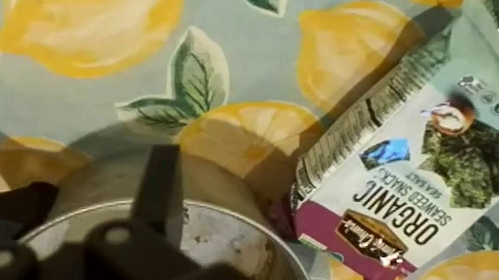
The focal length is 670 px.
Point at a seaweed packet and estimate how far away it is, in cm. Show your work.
Location: (435, 145)
Endpoints: (367, 93), (481, 215)
Span in the image = √((481 - 367)² + (215 - 93)²) = 167 px
Actual span ≈ 8.4 cm
Depth = focal length × actual span / span in the image = 670 × 8.4 / 167 = 33.7 cm
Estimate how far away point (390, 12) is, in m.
0.314
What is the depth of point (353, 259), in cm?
34.4
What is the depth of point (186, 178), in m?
0.306
